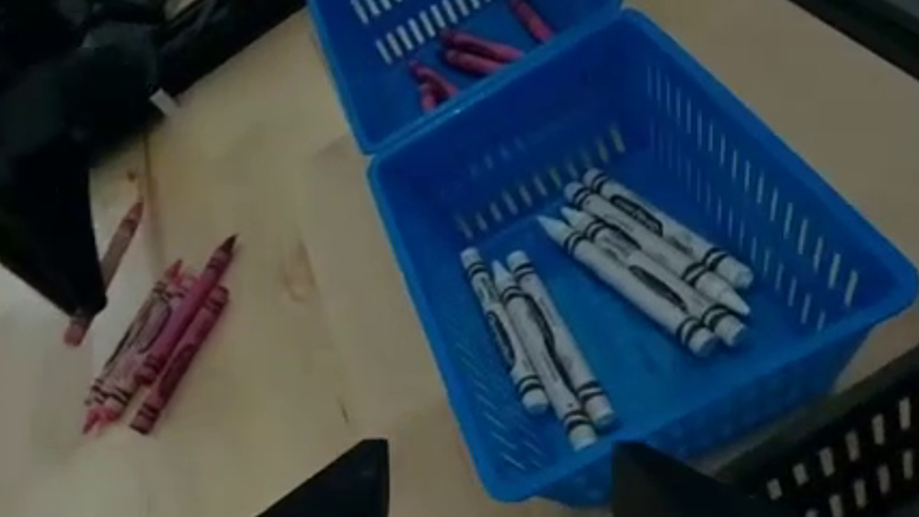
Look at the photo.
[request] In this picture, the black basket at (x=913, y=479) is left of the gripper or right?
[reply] right
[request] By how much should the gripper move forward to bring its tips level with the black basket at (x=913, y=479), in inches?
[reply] roughly 2.3 in
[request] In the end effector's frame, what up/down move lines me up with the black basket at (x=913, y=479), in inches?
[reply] down by 1.4 in
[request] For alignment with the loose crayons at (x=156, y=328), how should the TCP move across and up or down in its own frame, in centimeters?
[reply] left by 15.9 cm, down by 5.4 cm
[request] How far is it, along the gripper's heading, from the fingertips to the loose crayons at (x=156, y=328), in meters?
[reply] roughly 0.243 m
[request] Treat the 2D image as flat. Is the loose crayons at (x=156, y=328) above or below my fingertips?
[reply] above
